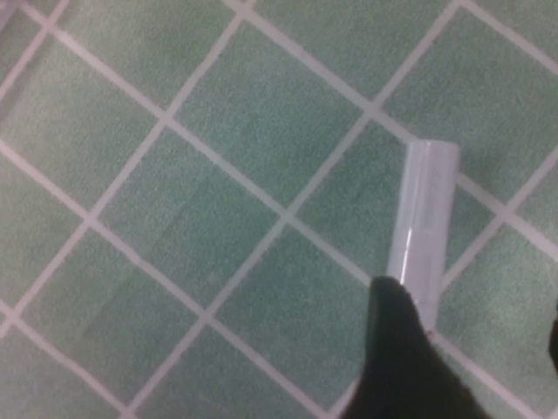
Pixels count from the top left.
The pen at x=425, y=209 lies at roughly 0.151 meters from the camera.
From where the picture was taken, point x=166, y=407 is about 0.168 meters away.
The 3D distance between point x=466, y=183 and the pen at x=425, y=209 comes to 0.017 meters.
A string stretched from point x=53, y=349 to point x=91, y=148 would measure 0.066 meters.
The camera's distance to point x=53, y=349 comes out to 0.172 meters.
